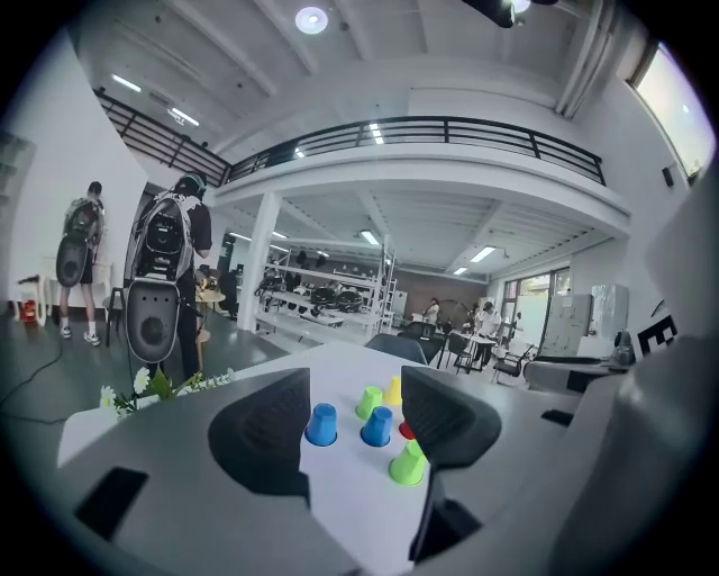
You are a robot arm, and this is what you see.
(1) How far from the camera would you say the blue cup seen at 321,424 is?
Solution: 31 cm
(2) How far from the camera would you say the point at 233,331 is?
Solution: 255 cm
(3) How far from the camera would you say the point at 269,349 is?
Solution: 232 cm
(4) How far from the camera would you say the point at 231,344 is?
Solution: 207 cm
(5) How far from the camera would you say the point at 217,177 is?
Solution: 358 cm
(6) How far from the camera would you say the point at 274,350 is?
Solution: 234 cm
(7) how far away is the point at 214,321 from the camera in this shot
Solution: 266 cm
